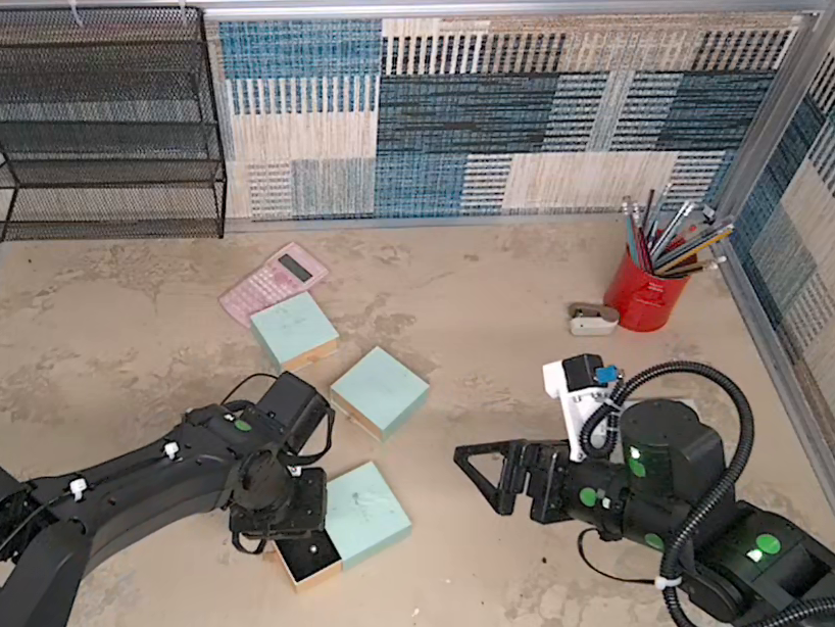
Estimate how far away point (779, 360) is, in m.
1.114
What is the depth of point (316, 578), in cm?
85.5
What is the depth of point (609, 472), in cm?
65.2
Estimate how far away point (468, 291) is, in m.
1.152
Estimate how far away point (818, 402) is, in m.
1.052
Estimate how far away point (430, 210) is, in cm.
126.2
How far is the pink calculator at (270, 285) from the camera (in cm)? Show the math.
Physical span ≈ 15.5 cm
Opposite edges: (227, 313), (312, 257)
Span in pixels = √((312 - 227)² + (313 - 257)²) = 102 px
Focal length ≈ 770 px
Depth = focal length · physical span / span in pixels = 770 · 15.5 / 102 = 117.0 cm
